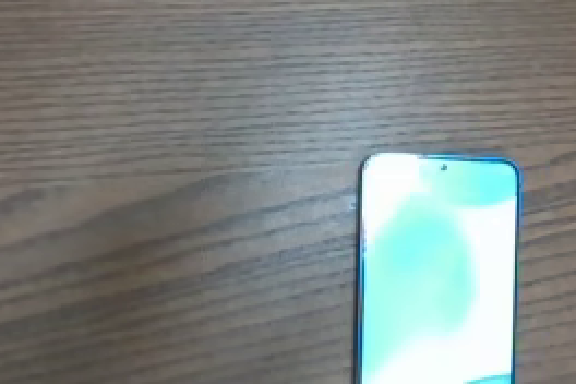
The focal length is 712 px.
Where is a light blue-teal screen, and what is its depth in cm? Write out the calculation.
Position in the image: (439, 323)
Endpoints: (361, 324), (514, 328)
Span in pixels = sqrt((514 - 361)^2 + (328 - 324)^2) = 153 px
Physical span: about 7.2 cm
Distance from the camera = focal length * physical span / span in pixels = 712 * 7.2 / 153 = 33.5 cm
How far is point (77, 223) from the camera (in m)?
0.313
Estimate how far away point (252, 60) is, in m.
0.324
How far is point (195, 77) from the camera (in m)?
0.320
